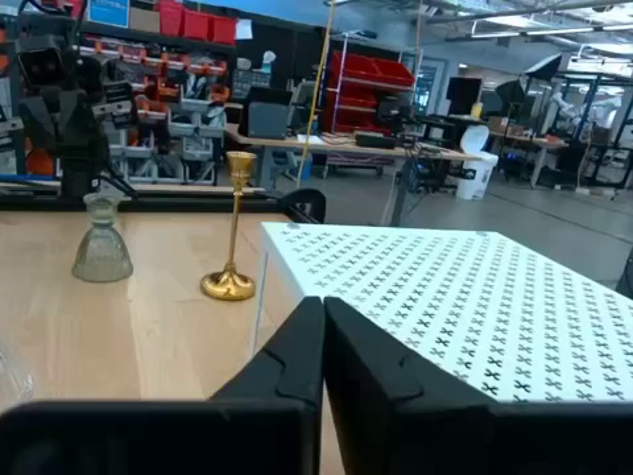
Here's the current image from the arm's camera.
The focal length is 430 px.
camera range to the spot at pixel (15,242): 0.52 metres
the spot at pixel (541,107) distance from viewpoint: 5.22 metres
depth at the spot at pixel (569,50): 5.08 metres
